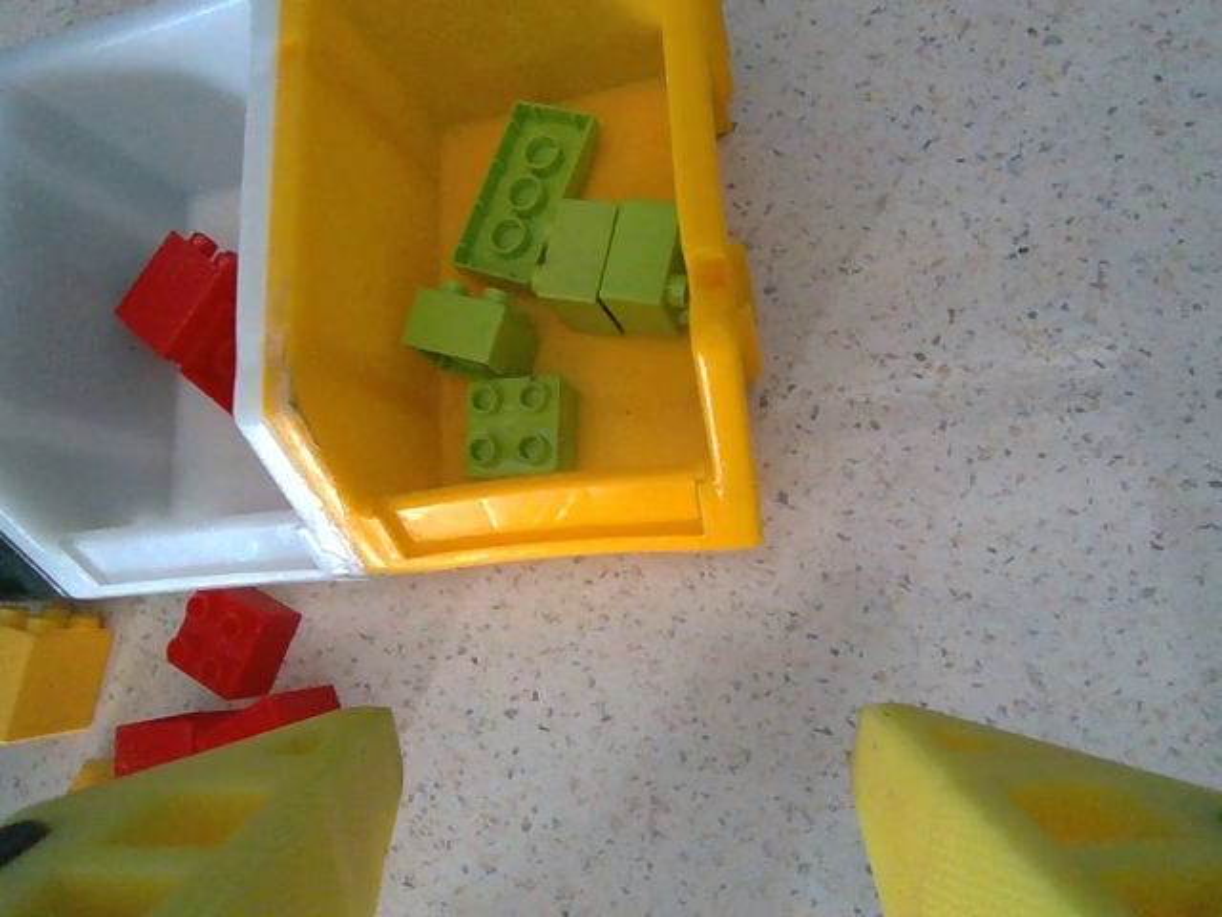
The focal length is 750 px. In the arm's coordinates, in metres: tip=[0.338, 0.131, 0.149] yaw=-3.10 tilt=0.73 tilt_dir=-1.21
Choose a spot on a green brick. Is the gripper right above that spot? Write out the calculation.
Green brick: at (520, 419)
Where the gripper would land: (751, 679)
Offset right in the picture ≈ -0.064 m
Offset up in the picture ≈ 0.080 m
Picture right, in the arm's axes = (cos(yaw), sin(yaw)) = (cos(-3.10), sin(-3.10)) = (-0.999, -0.042)
Picture up, in the arm's axes = (-sin(yaw), cos(yaw)) = (0.042, -0.999)
Move = offset right * picture right + offset up * picture up = -0.064 * (-0.999, -0.042) + 0.080 * (0.042, -0.999) = (0.067, -0.077) m
New position = tip + move = (0.338, 0.131) + (0.067, -0.077) = (0.405, 0.054) m
Length of the move = sqrt(0.067^2 + (-0.077)^2) = 0.102 m
Lined up (within 0.02 m)? 0.102 >= 0.02, so no
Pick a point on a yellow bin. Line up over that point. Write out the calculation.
Yellow bin: at (388, 96)
Where the gripper would land: (751, 679)
Offset right in the picture ≈ -0.105 m
Offset up in the picture ≈ 0.190 m
Picture right, in the arm's axes = (cos(yaw), sin(yaw)) = (cos(-3.10), sin(-3.10)) = (-0.999, -0.042)
Picture up, in the arm's axes = (-sin(yaw), cos(yaw)) = (0.042, -0.999)
Move = offset right * picture right + offset up * picture up = -0.105 * (-0.999, -0.042) + 0.190 * (0.042, -0.999) = (0.113, -0.185) m
New position = tip + move = (0.338, 0.131) + (0.113, -0.185) = (0.451, -0.054) m
Length of the move = sqrt(0.113^2 + (-0.185)^2) = 0.217 m
Lined up before the move (within 0.02 m)? 0.217 >= 0.02, so no
